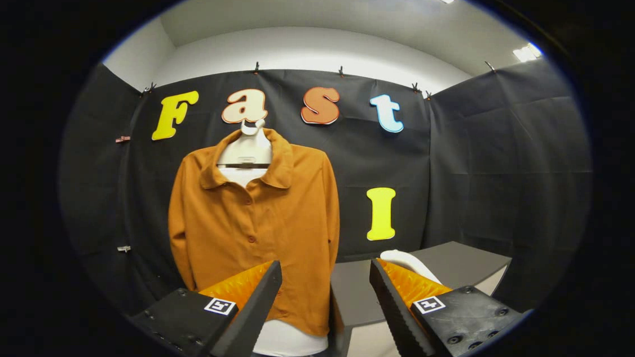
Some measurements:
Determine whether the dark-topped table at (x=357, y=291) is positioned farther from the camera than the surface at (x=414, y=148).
nope
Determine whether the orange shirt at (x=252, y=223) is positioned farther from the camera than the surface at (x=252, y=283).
yep
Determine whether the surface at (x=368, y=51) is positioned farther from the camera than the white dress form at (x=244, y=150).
yep
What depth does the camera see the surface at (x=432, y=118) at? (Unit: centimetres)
100.5 cm
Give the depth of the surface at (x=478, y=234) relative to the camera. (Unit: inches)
26.0 in
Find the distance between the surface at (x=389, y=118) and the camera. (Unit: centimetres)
94.4 cm
